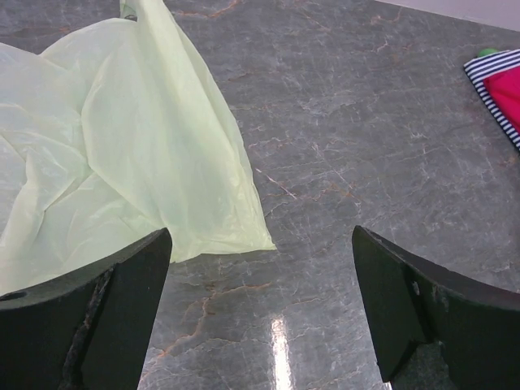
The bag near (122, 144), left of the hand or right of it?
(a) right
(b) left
(b)
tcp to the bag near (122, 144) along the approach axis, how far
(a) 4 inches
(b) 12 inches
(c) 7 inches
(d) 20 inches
(c)
